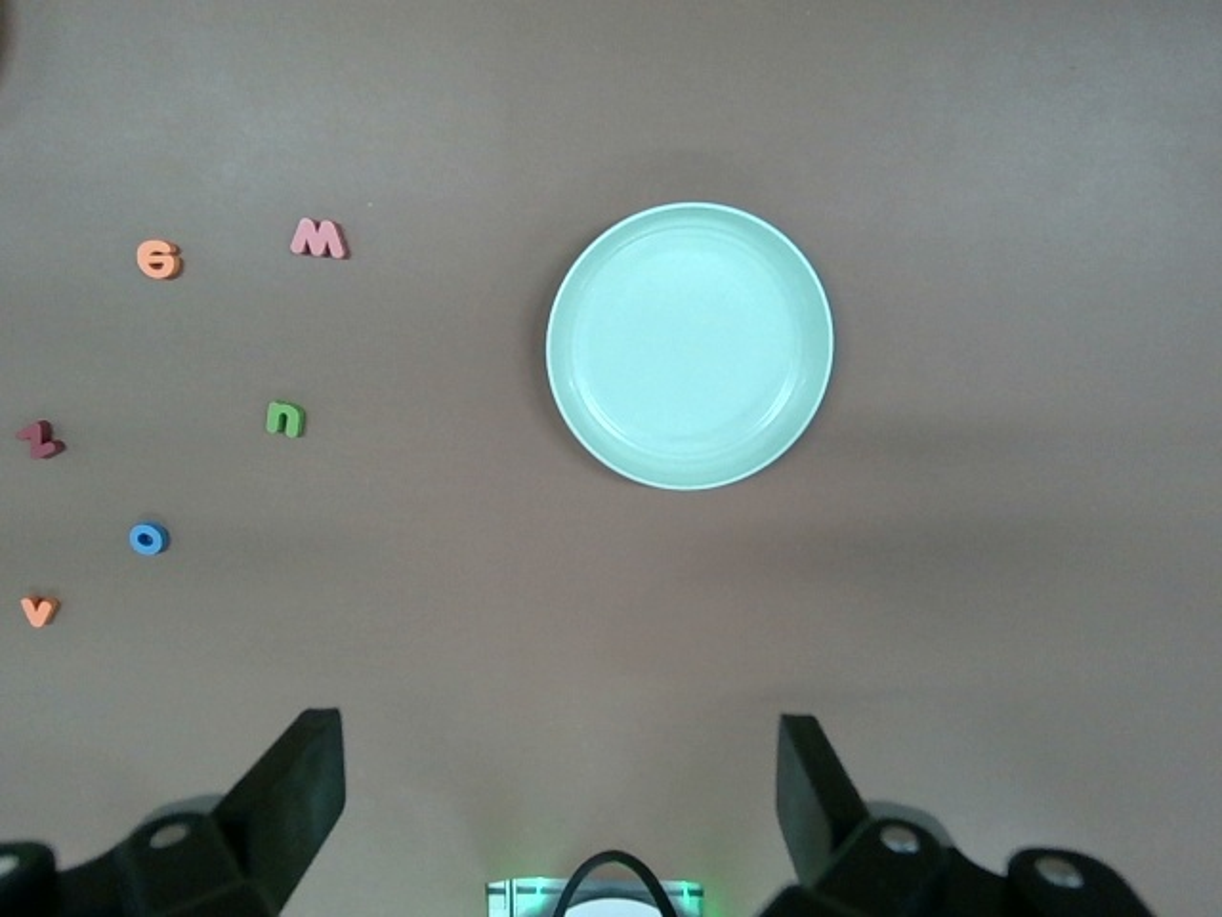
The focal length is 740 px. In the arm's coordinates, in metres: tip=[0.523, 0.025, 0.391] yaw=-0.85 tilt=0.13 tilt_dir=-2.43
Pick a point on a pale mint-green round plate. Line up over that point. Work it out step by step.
Pale mint-green round plate: at (690, 329)
Spot straight below the gripper: (596, 413)
Error right in the picture ~ 0.068 m
Error up in the picture ~ 0.059 m
Picture right, in the arm's axes = (cos(yaw), sin(yaw)) = (cos(-0.85), sin(-0.85)) = (0.660, -0.751)
Picture up, in the arm's axes = (-sin(yaw), cos(yaw)) = (0.751, 0.660)
Move = error right * picture right + error up * picture up = 0.068 * (0.660, -0.751) + 0.059 * (0.751, 0.660) = (0.089, -0.012) m
Goal = tip + move = (0.523, 0.025) + (0.089, -0.012) = (0.612, 0.013) m
Length of the move = sqrt(0.089**2 + (-0.012)**2) = 0.090 m
Lined up before moving (within 0.02 m)? 0.090 >= 0.02, so no
